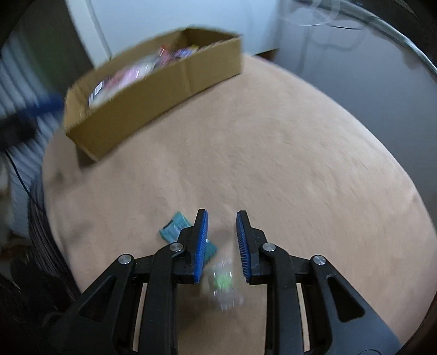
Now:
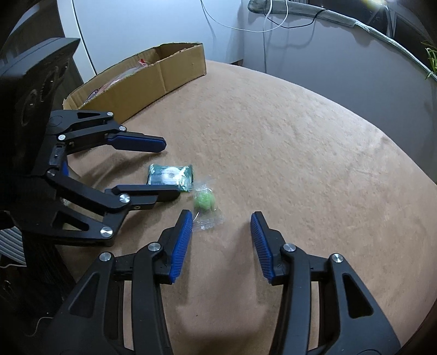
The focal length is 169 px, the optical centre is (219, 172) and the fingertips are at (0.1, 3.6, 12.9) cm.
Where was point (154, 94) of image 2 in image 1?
[176, 98]
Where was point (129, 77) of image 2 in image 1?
[146, 77]
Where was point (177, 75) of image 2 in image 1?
[206, 75]
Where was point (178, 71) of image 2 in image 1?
[208, 70]
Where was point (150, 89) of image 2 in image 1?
[172, 92]
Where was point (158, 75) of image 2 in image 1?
[182, 76]
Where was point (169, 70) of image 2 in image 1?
[197, 69]
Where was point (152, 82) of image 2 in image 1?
[175, 84]
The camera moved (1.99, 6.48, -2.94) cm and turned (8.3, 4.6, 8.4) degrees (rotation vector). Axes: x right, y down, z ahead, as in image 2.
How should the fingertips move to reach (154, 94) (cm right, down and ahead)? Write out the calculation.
In image 1: (176, 98)
Lens distortion: too large to triangulate
Depth ~ 22.3 cm
Right of the camera ~ -9.8 cm
Down from the camera ~ -11.9 cm
Offset = (right, down, depth) - fingertips = (-9.8, -11.9, 22.3) - (0.1, 3.6, 12.9) = (-9.9, -15.5, 9.4) cm
Would the fingertips close on that exact spot? no
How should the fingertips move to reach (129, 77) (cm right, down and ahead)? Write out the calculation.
In image 1: (146, 77)
Lens distortion: too large to triangulate
Depth ~ 17.1 cm
Right of the camera ~ -11.7 cm
Down from the camera ~ -12.5 cm
Offset = (right, down, depth) - fingertips = (-11.7, -12.5, 17.1) - (0.1, 3.6, 12.9) = (-11.8, -16.1, 4.2) cm
Would the fingertips close on that exact spot? no
